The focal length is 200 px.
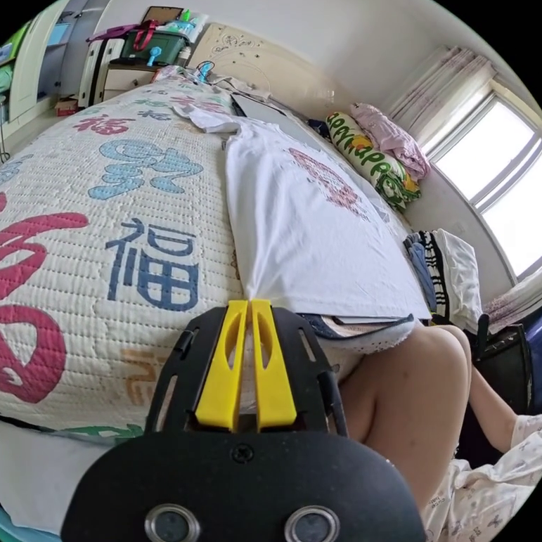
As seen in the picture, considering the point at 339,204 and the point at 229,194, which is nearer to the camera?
the point at 229,194

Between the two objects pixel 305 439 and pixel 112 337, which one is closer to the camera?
pixel 305 439

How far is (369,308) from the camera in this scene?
33.9 centimetres

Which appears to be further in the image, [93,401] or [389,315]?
[389,315]

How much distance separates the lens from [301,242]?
0.340m

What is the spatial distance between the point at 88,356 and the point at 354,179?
119.7cm

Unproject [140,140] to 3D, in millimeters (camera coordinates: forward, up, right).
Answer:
(312, 289, -261)

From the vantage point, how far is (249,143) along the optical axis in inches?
20.18

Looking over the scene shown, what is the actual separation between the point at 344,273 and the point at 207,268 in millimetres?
254

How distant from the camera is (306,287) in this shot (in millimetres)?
283

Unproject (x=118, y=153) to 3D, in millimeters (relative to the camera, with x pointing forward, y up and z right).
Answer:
(257, 225, -262)

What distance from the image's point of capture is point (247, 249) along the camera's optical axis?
0.866 ft

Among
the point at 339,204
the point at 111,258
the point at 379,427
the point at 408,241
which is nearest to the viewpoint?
the point at 111,258

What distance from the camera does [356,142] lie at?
5.781 feet

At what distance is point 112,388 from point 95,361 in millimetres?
31

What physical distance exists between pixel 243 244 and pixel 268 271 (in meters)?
0.050

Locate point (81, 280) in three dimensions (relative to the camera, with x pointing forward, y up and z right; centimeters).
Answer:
(12.6, -0.2, -16.8)

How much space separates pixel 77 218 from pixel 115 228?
0.164 ft

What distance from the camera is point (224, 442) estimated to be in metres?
0.041

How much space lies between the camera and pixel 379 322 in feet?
1.106

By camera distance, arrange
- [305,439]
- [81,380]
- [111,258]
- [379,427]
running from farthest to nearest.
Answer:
[379,427], [111,258], [81,380], [305,439]

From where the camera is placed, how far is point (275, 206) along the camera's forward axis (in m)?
0.364
